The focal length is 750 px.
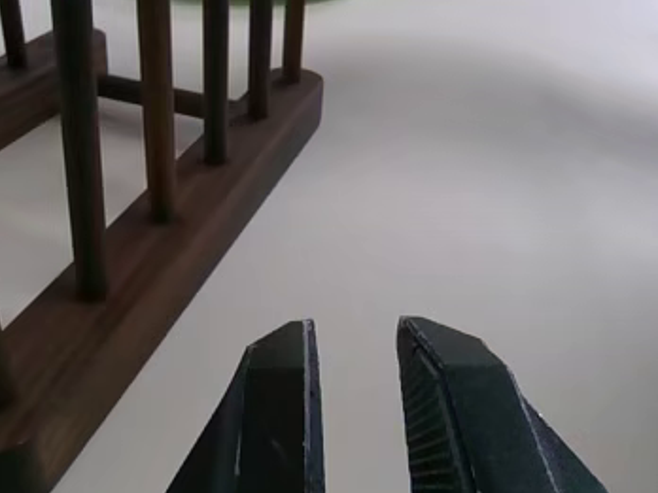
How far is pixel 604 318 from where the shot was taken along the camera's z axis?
22.3 cm

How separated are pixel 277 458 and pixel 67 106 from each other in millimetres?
117

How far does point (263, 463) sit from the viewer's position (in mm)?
68

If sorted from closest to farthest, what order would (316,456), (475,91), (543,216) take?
(316,456) → (543,216) → (475,91)

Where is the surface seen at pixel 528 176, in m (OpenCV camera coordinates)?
(0.076, -0.027, 0.293)

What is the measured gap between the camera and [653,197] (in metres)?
0.290

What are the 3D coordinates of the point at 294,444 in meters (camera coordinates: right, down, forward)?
(-0.003, 0.019, 0.070)

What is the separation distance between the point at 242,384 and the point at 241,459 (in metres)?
0.012

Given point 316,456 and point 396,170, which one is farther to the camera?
point 396,170

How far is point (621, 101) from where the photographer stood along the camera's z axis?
14.49 inches

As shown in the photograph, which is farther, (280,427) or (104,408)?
(104,408)

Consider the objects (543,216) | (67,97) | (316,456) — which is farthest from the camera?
(543,216)

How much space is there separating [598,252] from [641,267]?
0.014 metres

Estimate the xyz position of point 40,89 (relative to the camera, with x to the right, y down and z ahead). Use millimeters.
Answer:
(-116, -63, 296)

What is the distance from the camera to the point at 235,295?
8.52 inches

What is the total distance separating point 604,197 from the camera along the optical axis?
0.286 metres

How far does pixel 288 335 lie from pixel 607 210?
21.6 centimetres

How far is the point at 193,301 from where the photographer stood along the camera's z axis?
0.213 metres

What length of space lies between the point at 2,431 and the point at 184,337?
6.2 cm

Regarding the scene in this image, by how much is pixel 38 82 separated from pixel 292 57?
102 mm

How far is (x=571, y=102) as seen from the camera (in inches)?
14.16

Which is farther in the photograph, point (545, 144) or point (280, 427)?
point (545, 144)

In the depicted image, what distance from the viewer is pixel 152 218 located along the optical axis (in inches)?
8.63
